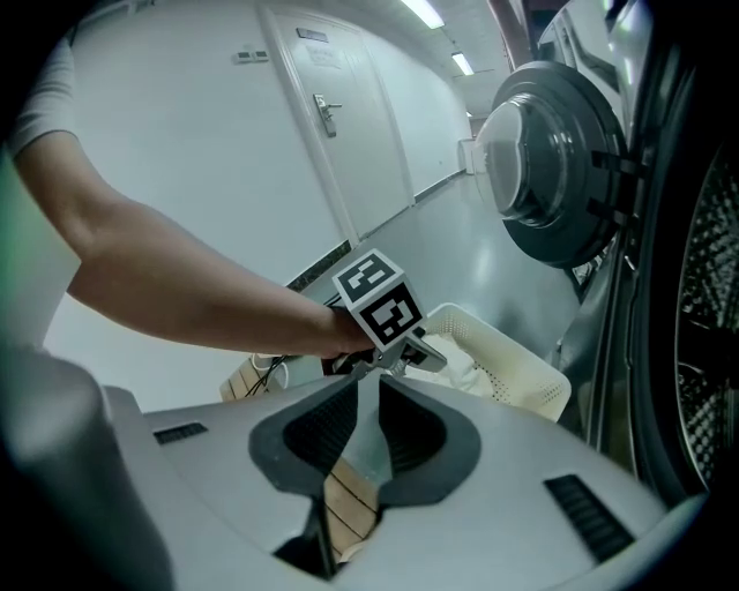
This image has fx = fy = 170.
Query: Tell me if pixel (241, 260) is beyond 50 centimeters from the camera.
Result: yep
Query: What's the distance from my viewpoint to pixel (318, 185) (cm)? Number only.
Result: 100.7
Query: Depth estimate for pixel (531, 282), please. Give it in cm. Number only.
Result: 58.6
